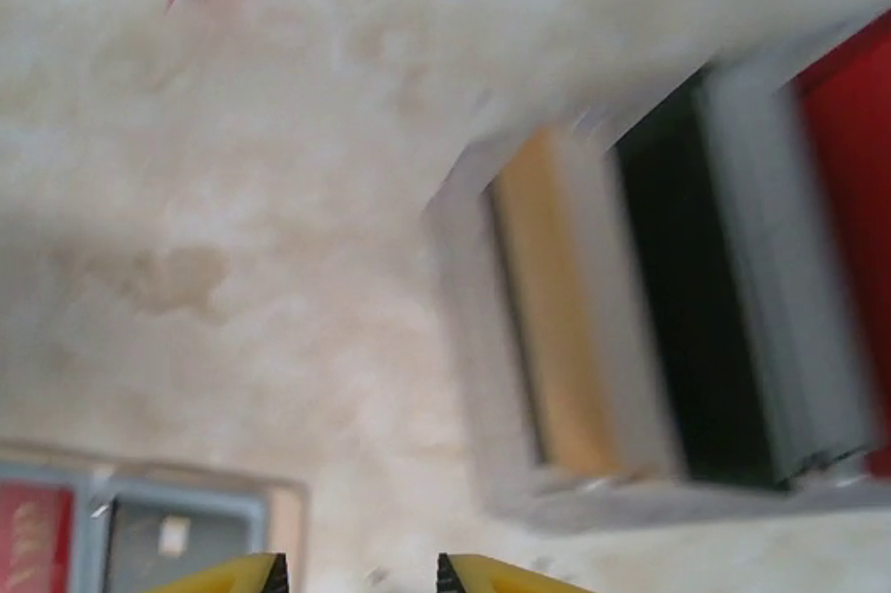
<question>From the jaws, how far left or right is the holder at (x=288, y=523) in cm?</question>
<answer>left 2.5</answer>
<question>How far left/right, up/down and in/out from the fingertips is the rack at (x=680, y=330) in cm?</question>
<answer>right 7.1, up 1.0, forward 6.4</answer>
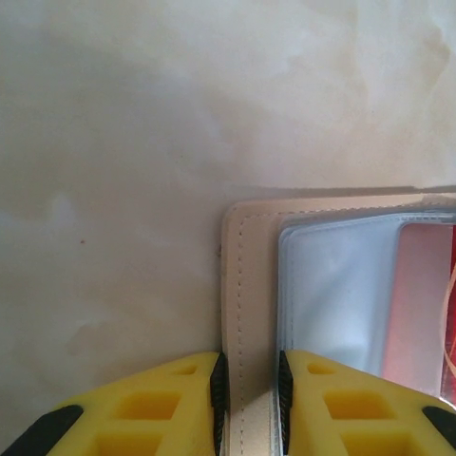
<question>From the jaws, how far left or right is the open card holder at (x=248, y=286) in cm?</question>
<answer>left 0.1</answer>
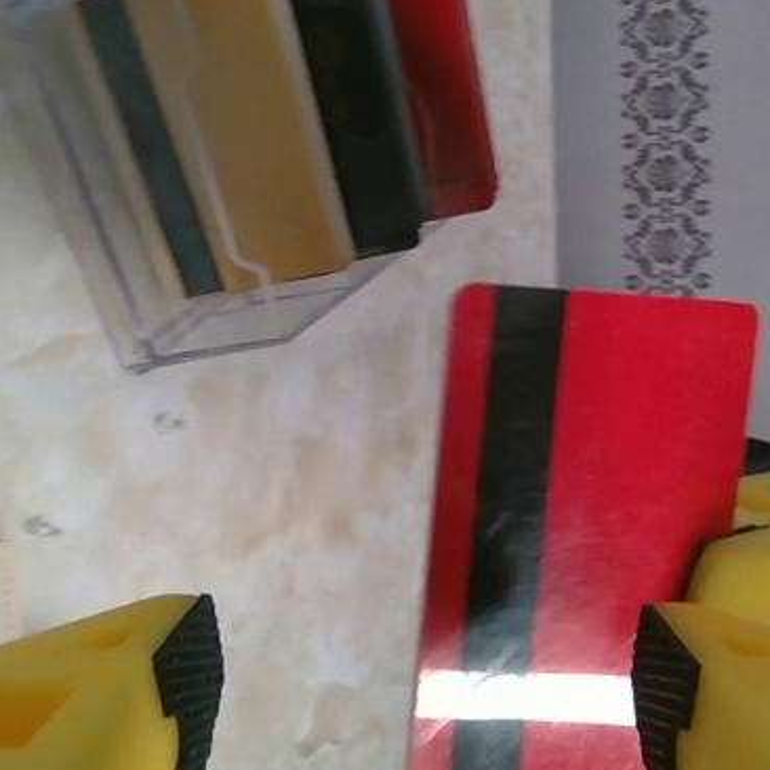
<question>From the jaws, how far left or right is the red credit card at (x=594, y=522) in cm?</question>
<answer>right 2.2</answer>
